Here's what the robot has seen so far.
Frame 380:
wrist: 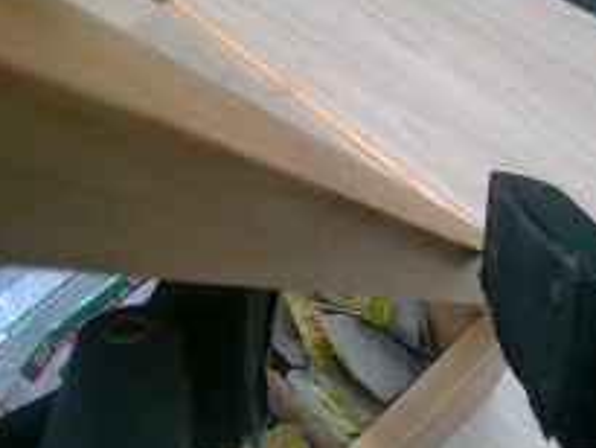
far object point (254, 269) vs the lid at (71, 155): point (254, 269)
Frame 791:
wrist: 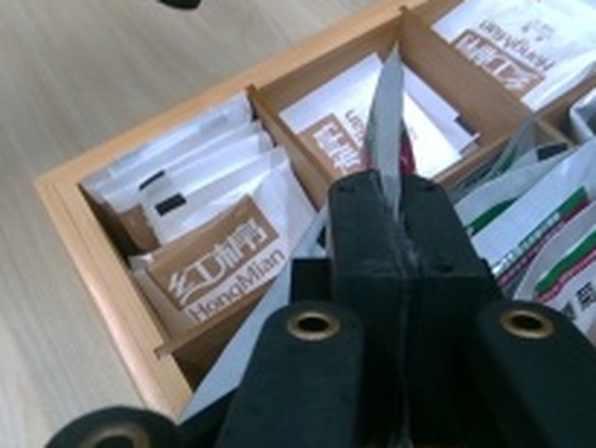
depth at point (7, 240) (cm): 29.2
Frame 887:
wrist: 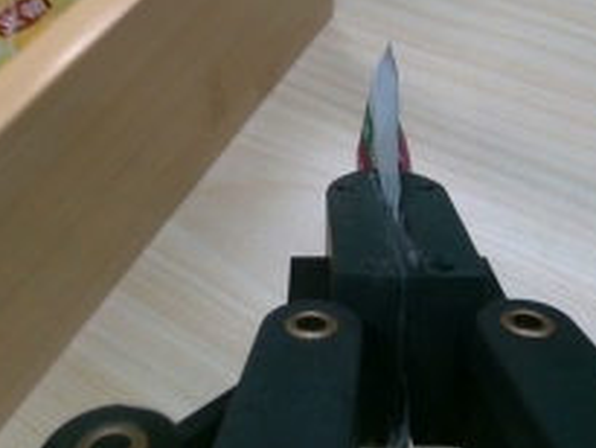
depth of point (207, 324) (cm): 18.1
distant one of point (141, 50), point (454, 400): point (141, 50)
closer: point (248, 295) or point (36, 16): point (36, 16)
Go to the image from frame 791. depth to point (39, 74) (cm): 34.8
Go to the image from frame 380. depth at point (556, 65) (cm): 39.0
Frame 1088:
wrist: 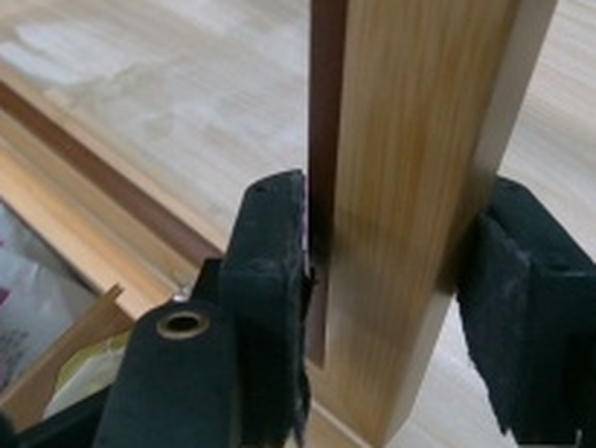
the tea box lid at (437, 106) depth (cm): 6.7
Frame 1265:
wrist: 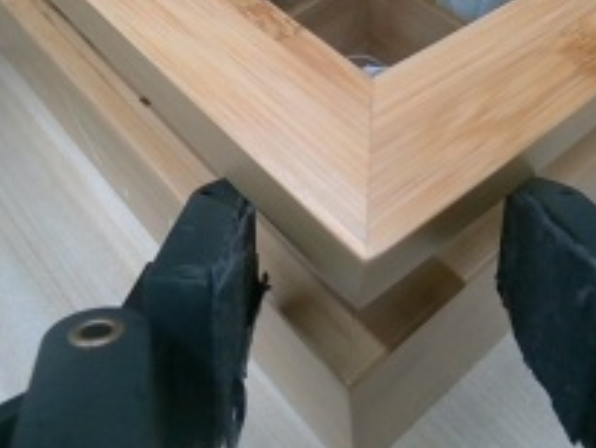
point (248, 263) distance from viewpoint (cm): 8.6
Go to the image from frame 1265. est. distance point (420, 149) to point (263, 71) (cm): 2.5
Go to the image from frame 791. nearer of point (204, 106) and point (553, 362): point (553, 362)
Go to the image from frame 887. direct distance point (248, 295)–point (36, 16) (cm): 9.2
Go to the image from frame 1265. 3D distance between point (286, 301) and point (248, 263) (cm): 1.4
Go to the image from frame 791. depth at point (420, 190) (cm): 10.6
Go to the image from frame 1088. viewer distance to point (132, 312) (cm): 17.0
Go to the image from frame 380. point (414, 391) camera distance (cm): 20.0
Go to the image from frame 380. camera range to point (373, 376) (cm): 22.4
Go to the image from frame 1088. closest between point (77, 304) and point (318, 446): point (318, 446)
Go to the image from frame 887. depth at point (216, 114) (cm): 19.5
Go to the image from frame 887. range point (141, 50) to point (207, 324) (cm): 7.7
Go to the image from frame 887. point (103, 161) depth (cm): 15.6
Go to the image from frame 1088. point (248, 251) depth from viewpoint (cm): 7.7
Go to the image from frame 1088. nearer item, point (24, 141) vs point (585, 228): point (24, 141)
